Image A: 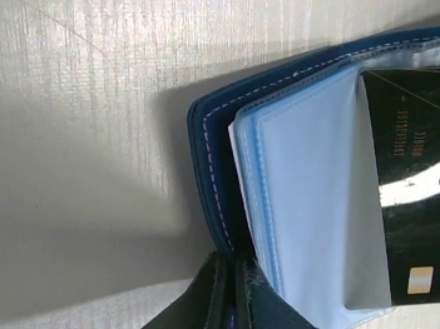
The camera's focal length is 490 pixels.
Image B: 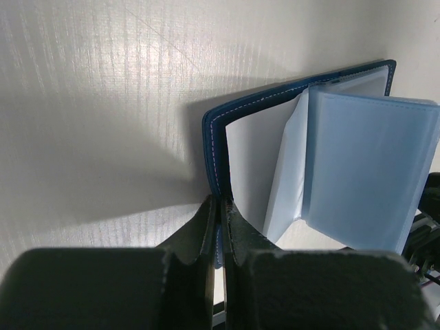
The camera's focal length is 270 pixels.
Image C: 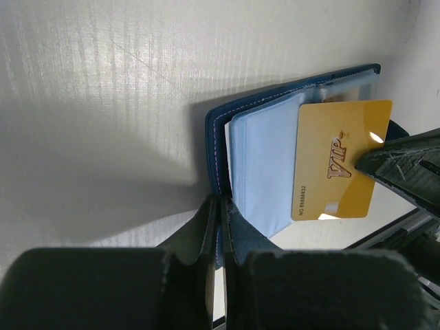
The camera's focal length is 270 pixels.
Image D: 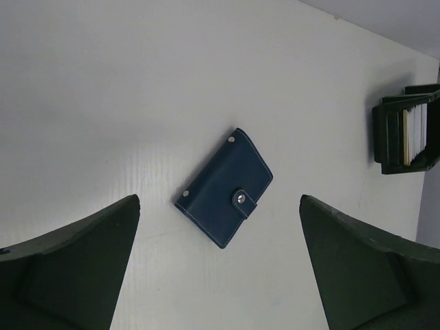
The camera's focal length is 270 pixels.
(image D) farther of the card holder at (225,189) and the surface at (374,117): The surface at (374,117)
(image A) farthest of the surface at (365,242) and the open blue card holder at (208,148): The surface at (365,242)
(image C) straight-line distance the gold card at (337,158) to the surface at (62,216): 0.153m
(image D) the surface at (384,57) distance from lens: 0.434m
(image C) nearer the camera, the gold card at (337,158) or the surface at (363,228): The gold card at (337,158)
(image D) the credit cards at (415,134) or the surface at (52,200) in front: The surface at (52,200)
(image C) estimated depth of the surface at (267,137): 0.147m
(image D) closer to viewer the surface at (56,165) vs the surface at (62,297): The surface at (62,297)
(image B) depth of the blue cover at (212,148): 0.129m
